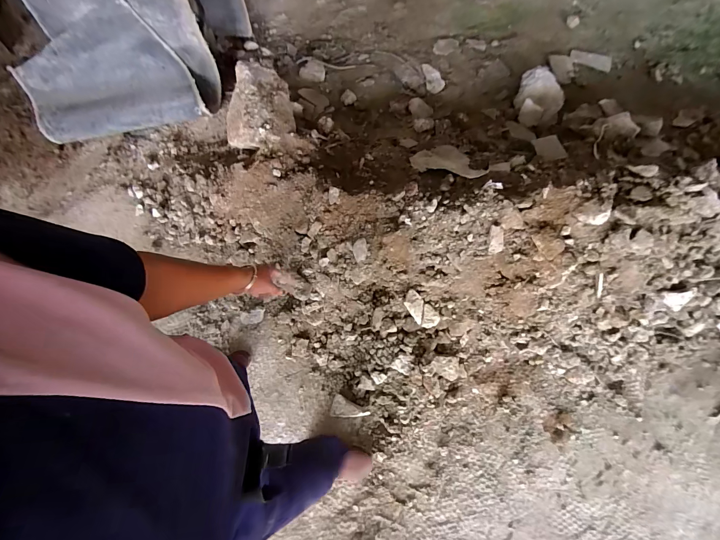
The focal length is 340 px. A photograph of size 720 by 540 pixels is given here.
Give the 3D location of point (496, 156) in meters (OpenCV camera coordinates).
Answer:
(0.626, -0.520, 1.541)

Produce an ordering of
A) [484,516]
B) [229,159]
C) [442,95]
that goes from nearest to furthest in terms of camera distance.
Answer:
[484,516]
[229,159]
[442,95]

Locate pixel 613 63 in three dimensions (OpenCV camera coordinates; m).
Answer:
(1.498, -1.219, 1.988)

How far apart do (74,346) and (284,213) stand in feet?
3.991

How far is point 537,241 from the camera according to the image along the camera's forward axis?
1181 millimetres

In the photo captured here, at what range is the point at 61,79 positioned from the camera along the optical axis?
160.8cm

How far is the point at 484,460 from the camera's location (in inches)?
47.63

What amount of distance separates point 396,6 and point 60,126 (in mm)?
1959

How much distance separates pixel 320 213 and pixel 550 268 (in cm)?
87.0

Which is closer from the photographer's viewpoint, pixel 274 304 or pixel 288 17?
pixel 274 304

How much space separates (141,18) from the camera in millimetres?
1413

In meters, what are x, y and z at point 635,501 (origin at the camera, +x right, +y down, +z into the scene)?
(0.958, 0.804, 1.171)

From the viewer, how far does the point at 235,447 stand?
0.337m

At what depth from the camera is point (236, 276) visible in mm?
587

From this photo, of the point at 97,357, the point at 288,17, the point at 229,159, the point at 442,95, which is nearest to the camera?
the point at 97,357

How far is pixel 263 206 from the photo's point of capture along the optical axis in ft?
4.578

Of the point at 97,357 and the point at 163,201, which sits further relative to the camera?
the point at 163,201

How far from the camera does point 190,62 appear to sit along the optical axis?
5.056 ft

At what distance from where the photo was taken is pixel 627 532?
1144 mm

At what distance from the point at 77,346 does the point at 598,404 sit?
1.585 meters

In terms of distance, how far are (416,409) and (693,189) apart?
1302 millimetres

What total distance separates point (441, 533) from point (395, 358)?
592 millimetres

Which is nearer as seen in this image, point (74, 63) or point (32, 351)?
point (32, 351)
